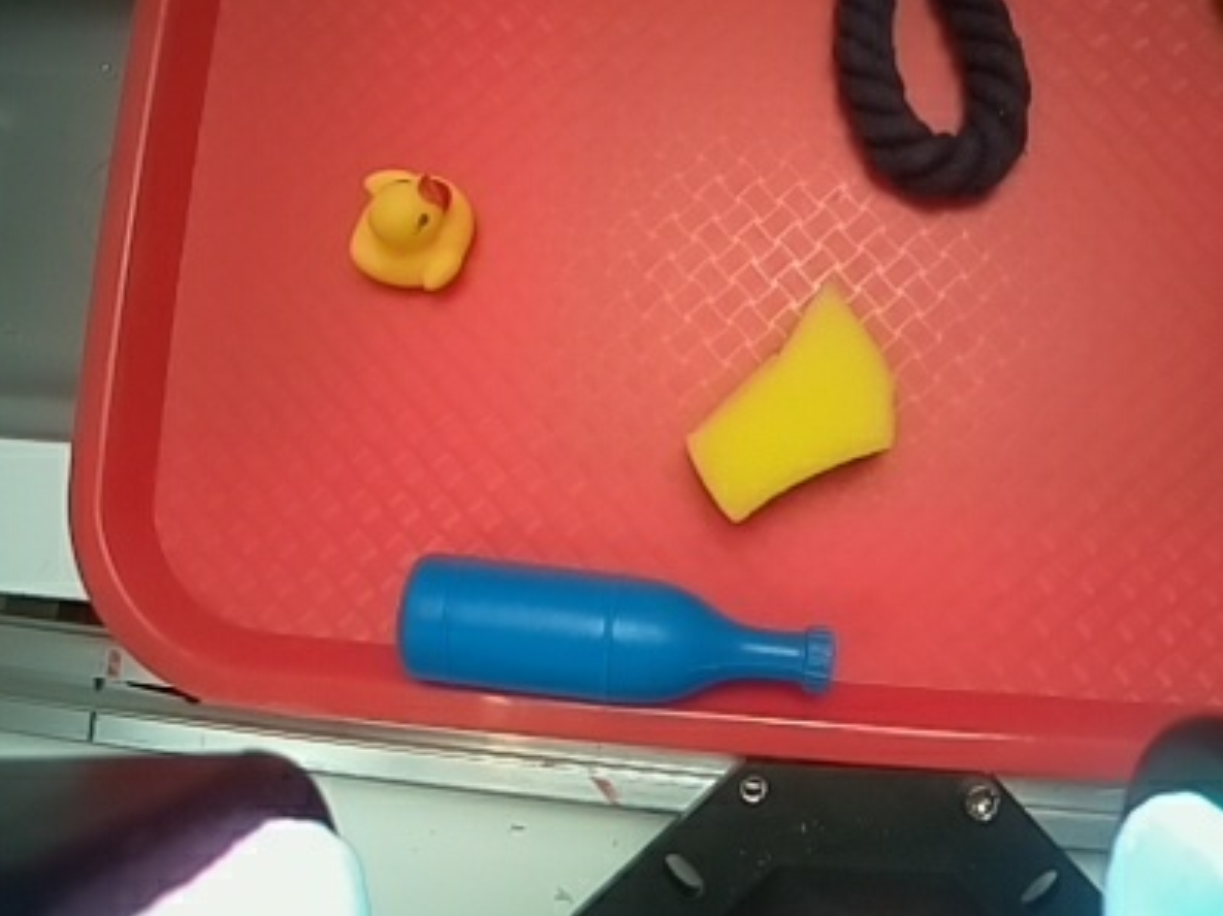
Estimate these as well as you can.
[INFO] width across the yellow duck (inches): 1.2
